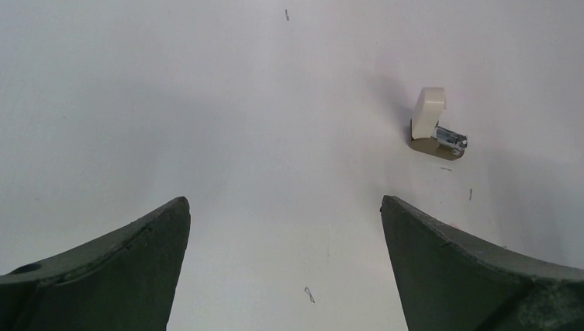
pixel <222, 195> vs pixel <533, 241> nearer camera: pixel <222, 195>
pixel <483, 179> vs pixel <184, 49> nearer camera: pixel <184, 49>
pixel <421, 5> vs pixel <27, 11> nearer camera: pixel <27, 11>
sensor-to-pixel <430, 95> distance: 26 centimetres
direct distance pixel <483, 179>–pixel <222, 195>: 26 centimetres
